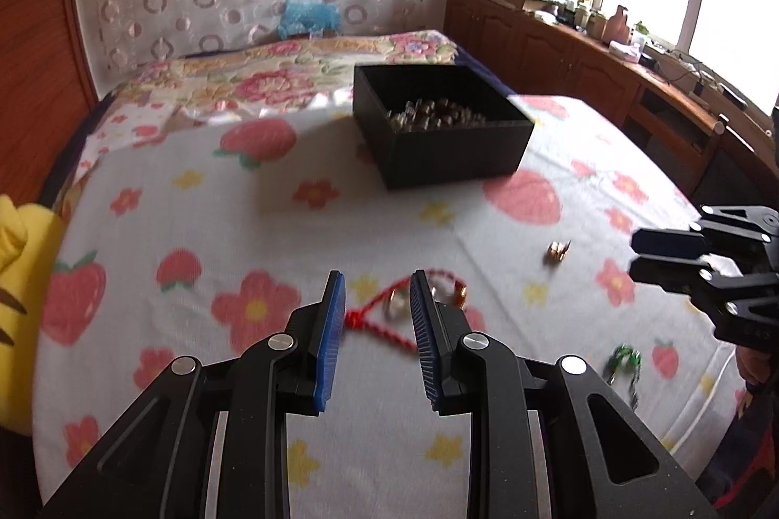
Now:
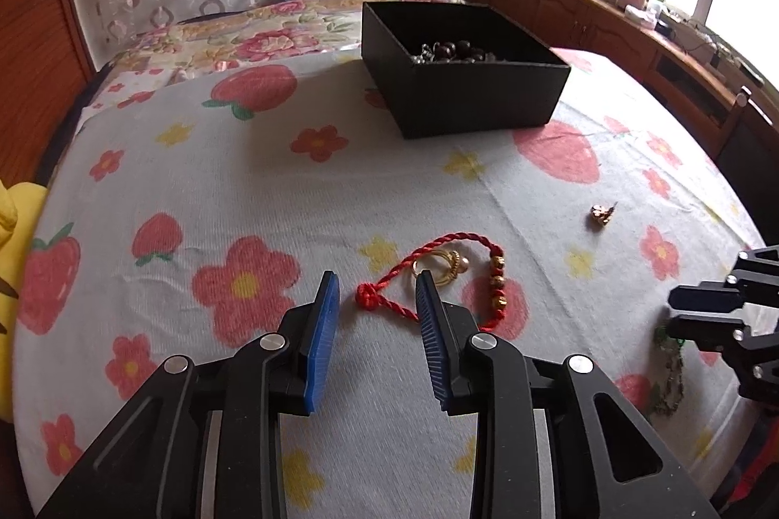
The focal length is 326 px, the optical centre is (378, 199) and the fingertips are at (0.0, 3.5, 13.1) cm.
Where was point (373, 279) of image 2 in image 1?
[359, 307]
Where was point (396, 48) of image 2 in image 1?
[382, 114]
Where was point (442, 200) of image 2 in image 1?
[417, 242]
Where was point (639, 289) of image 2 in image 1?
[593, 314]
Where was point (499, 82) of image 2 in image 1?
[470, 142]
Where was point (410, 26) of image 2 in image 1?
[396, 87]
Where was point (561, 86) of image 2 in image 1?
[525, 141]
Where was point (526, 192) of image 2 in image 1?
[490, 235]
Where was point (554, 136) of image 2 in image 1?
[521, 184]
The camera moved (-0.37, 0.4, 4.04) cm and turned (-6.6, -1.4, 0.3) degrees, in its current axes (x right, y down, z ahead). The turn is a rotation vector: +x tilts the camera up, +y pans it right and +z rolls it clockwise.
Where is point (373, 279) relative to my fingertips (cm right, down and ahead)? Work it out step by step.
In image 1: (359, 307)
Lens distortion: too large to triangulate
Estimated depth ≈ 14.8 cm
Right of the camera = (x − centre x) × depth / focal length = (373 − 378) × 14.8 / 326 = -0.2 cm
Down from the camera = (y − centre y) × depth / focal length = (279 − 199) × 14.8 / 326 = 3.6 cm
Offset = (right, down, depth) − fingertips = (-0.2, 3.6, 14.8) − (0.0, 3.5, 13.1) = (-0.2, 0.1, 1.7) cm
Between the fingers? no
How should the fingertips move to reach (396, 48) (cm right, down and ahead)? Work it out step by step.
In image 1: (382, 114)
Lens distortion: too large to triangulate
Estimated depth ≈ 18.8 cm
Right of the camera ≈ 1.1 cm
Down from the camera ≈ -9.5 cm
Offset = (right, down, depth) − fingertips = (1.1, -9.5, 18.8) − (0.0, 3.5, 13.1) = (1.1, -13.0, 5.7) cm
Between the fingers? no
